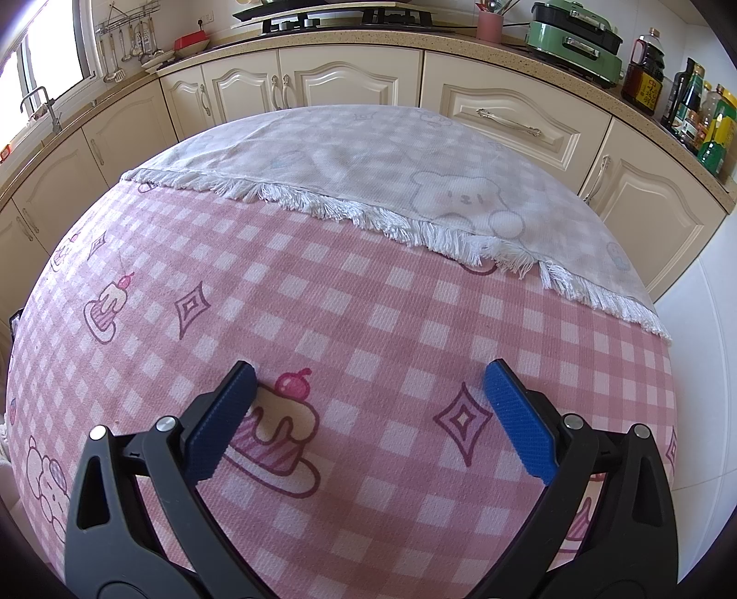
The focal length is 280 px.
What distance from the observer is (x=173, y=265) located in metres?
0.145

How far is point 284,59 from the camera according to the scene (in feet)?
1.861

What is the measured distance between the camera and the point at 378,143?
22.0 cm

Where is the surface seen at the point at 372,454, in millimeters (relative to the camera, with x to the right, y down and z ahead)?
(1, 63, 92)

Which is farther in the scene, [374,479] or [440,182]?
[440,182]

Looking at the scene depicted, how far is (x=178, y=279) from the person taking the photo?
0.138 meters

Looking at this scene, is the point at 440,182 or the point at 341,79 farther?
the point at 341,79

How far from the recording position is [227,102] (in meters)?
0.767

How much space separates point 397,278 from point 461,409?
69mm

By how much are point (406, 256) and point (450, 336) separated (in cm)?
4.9

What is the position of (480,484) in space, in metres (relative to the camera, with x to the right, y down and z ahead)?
(0.041, 0.076, 0.082)

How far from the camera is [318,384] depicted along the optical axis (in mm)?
108

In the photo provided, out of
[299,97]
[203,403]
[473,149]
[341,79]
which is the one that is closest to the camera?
[203,403]

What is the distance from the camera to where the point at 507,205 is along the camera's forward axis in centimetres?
17.3

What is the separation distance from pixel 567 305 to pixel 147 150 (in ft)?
5.168

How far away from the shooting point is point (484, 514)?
0.242ft

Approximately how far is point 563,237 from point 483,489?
15.8 centimetres

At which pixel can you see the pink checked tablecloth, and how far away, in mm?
(368, 300), 132 mm

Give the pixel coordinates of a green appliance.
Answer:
(575, 41)

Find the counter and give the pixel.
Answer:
[460,44]
